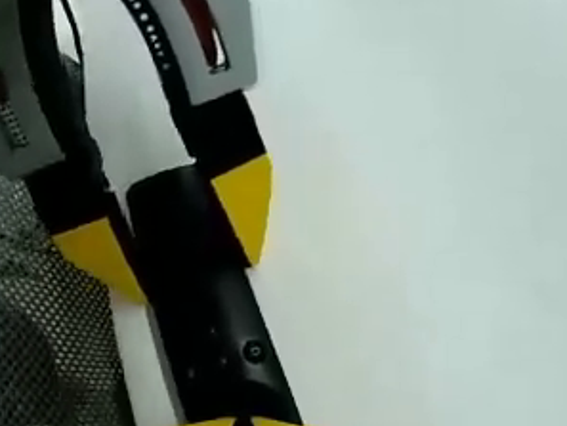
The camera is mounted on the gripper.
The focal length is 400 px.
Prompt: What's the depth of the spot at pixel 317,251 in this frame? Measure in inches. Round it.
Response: Roughly 6 inches from the viewpoint.

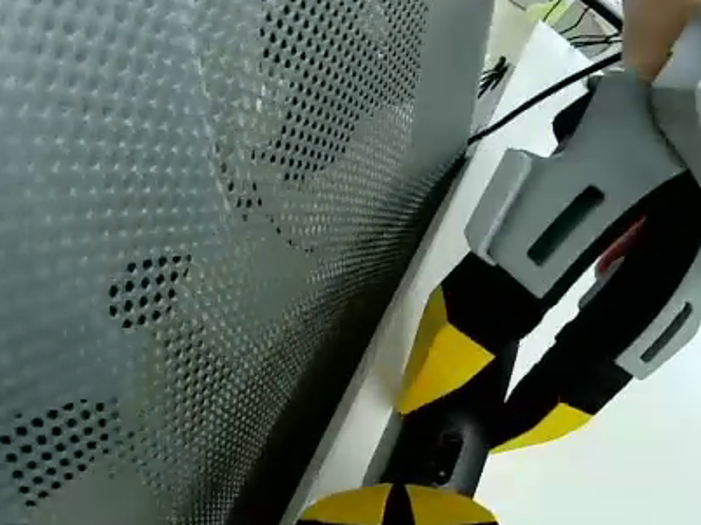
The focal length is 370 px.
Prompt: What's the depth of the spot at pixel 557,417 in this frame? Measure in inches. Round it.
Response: Roughly 4 inches from the viewpoint.

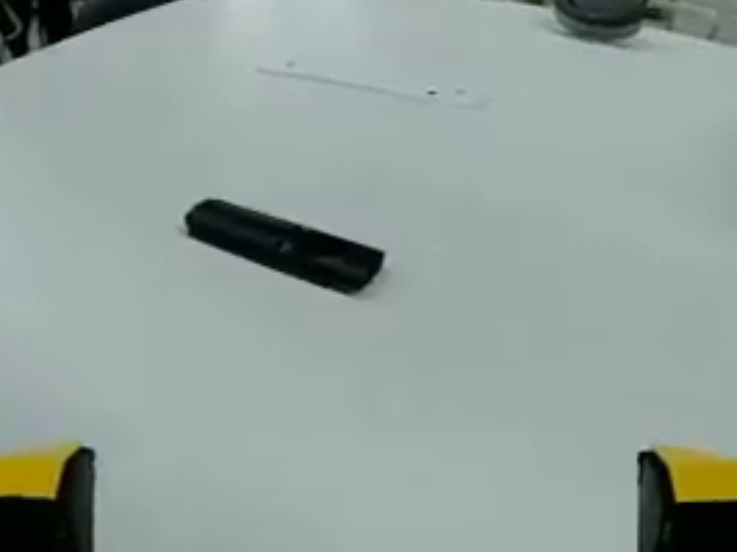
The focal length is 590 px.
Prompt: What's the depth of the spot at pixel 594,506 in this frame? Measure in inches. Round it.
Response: Roughly 10 inches from the viewpoint.

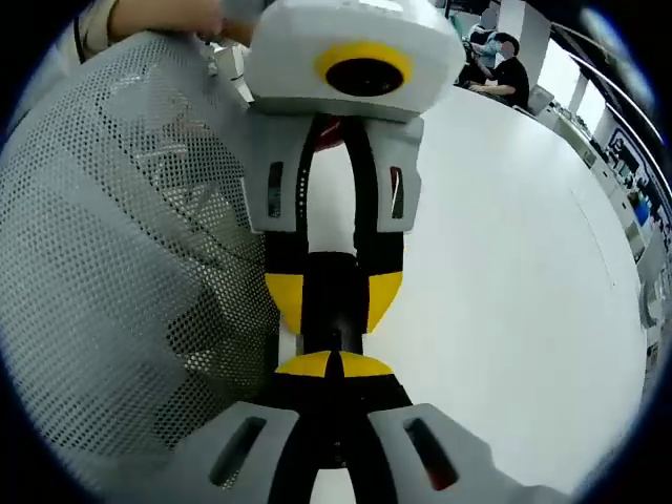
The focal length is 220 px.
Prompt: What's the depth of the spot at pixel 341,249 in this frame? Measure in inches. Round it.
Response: Roughly 7 inches from the viewpoint.

